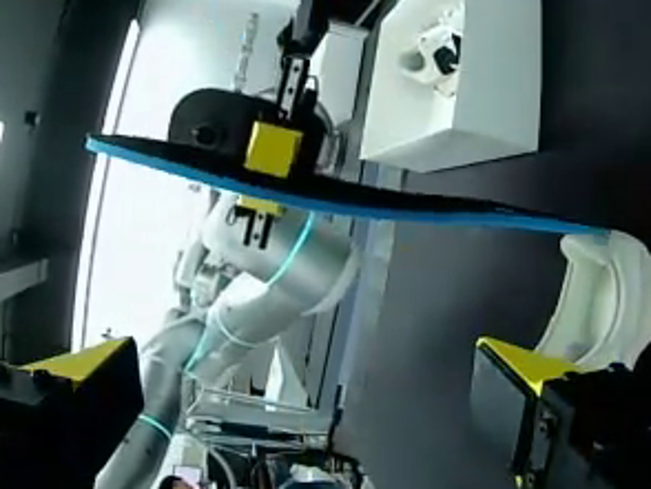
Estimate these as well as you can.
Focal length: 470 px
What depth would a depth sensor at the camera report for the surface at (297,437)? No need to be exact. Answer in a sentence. The surface at (297,437) is at a depth of 243 centimeters.
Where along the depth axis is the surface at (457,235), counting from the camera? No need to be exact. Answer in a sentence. The surface at (457,235) lies at roughly 77 centimeters from the camera.
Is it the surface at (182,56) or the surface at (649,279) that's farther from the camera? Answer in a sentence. Out of the surface at (182,56) and the surface at (649,279), the one further from the camera is the surface at (182,56).
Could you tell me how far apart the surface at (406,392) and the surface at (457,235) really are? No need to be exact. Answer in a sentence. The distance separating the surface at (406,392) and the surface at (457,235) is roughly 32 centimeters.
